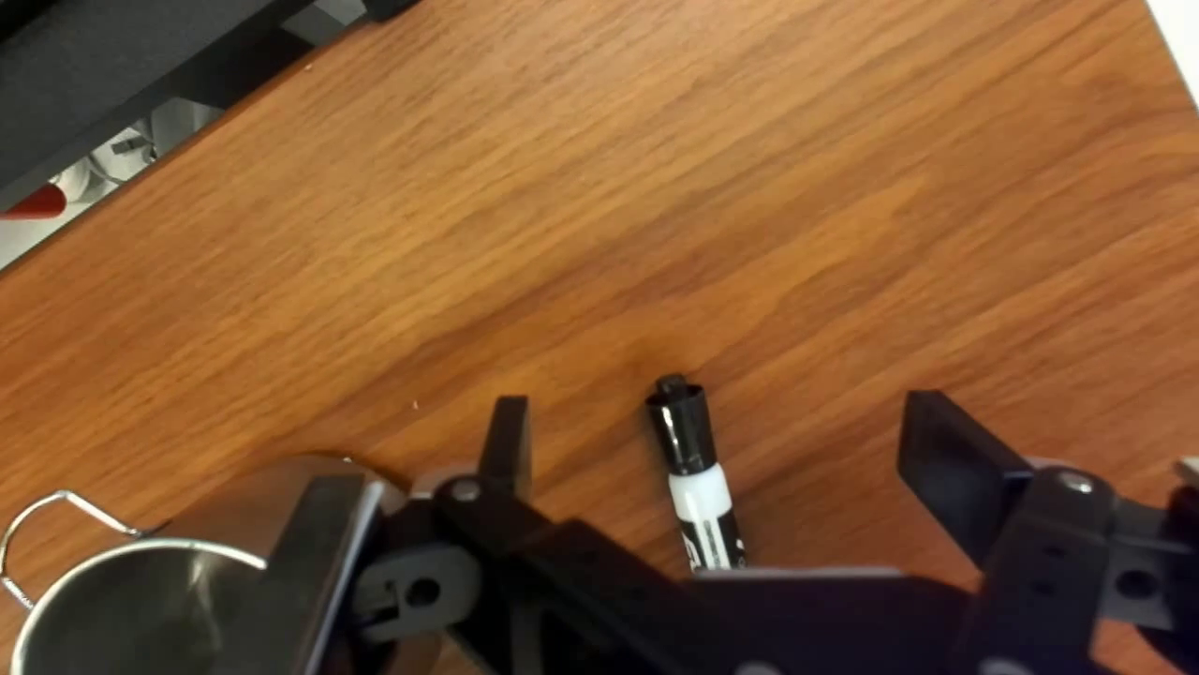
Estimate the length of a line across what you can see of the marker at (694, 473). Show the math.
Real size ≈ 1.7 cm
Edges: (669, 480), (720, 467)
Size in pixels = √((720 − 669)² + (480 − 467)²) = 53 px
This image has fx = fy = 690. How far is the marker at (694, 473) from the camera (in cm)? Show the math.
Depth = focal length × real size / size in pixels = 690 × 1.7 / 53 = 22.1 cm
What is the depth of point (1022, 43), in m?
0.197
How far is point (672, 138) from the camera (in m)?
0.205
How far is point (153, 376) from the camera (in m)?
0.225
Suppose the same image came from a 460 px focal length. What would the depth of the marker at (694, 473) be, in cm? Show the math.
Depth = focal length × real size / size in pixels = 460 × 1.7 / 53 = 14.8 cm
